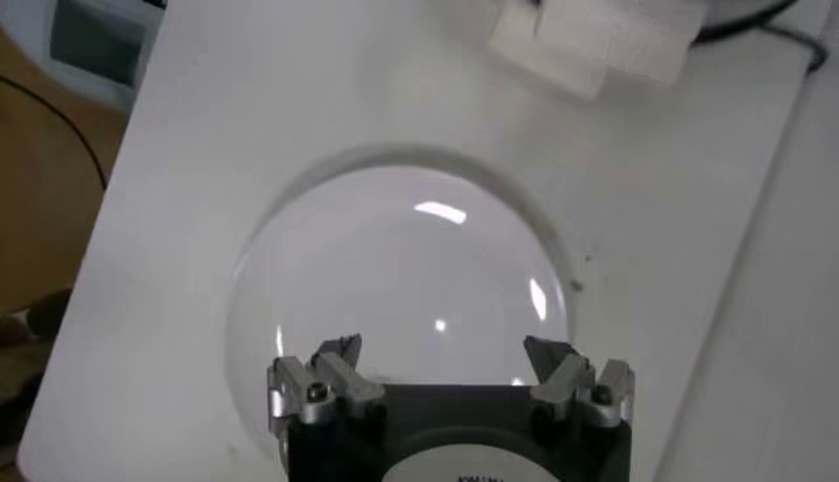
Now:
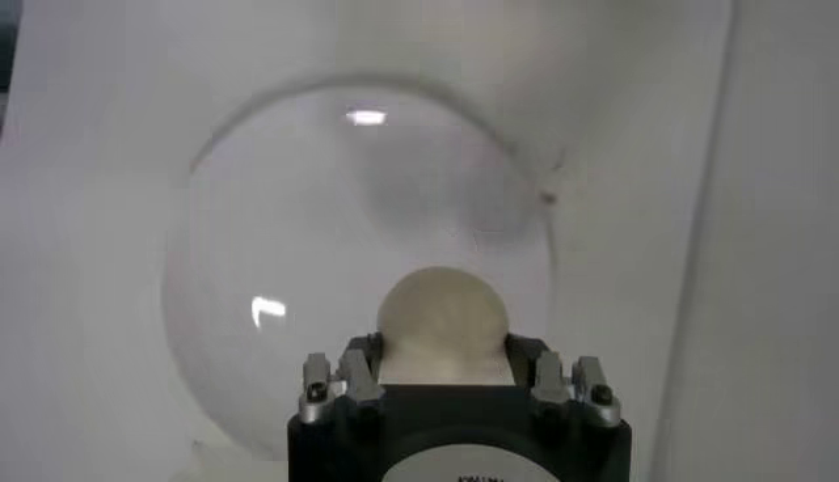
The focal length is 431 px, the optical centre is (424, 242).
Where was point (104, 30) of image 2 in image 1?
[212, 110]
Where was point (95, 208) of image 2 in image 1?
[178, 252]
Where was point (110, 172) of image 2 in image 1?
[196, 224]
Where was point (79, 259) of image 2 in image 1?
[158, 291]
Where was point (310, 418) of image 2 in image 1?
on the gripper
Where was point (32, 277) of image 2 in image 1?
[120, 298]
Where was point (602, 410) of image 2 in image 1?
on the gripper
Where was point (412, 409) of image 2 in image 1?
on the gripper
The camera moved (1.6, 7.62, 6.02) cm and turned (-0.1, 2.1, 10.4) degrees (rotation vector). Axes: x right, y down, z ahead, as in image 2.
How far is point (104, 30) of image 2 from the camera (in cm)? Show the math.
Same point in image 1: (212, 110)
Lens distortion: small
Corrected for the turn = (212, 110) rotated by (0.1, -2.1, -10.4) degrees = (171, 149)
Parallax in y = 149 − 30 = 119 px
Pixels from centre = 149 − 242 = -93 px
Depth = (focal length × move down − pixels from centre × move ahead) / parallax = (431 × 7.62 − (-93) × 6.02) / 119 = (3284.22 − (-559.86)) / 119 = 3844.08 / 119 = 32.3 cm
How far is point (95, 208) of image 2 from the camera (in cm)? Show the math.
Same point in image 1: (178, 252)
Lens distortion: small
Corrected for the turn = (178, 252) rotated by (0.1, -2.1, -10.4) degrees = (163, 298)
Parallax in y = 298 − 208 = 90 px
Pixels from centre = 298 − 242 = 56 px
Depth = (focal length × move down − pixels from centre × move ahead) / parallax = (431 × 7.62 − 56 × 6.02) / 90 = (3284.22 − 337.12) / 90 = 2947.1 / 90 = 32.7 cm
